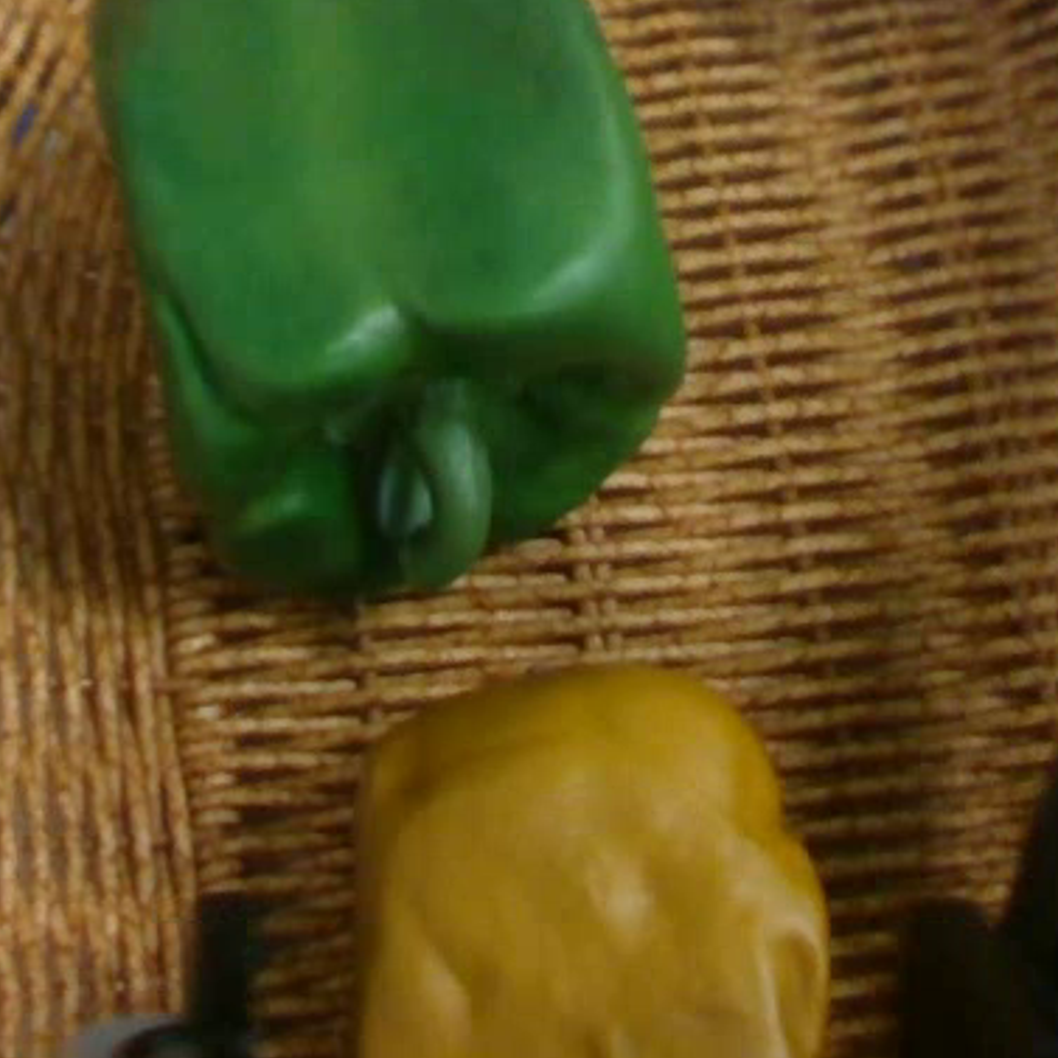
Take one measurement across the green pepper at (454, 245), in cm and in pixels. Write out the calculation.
True size: about 5.8 cm
Opposite edges: (153, 311), (655, 201)
Apparent size = sqrt((655 - 153)^2 + (311 - 201)^2) = 514 px
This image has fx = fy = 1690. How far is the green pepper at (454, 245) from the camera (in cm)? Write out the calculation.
Depth = focal length * true size / apparent size = 1690 * 5.8 / 514 = 19.1 cm
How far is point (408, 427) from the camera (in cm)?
20.5
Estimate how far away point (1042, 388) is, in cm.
24.5
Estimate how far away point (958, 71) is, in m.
0.26
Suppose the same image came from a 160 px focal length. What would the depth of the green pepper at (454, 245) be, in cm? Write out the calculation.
Depth = focal length * true size / apparent size = 160 * 5.8 / 514 = 1.8 cm
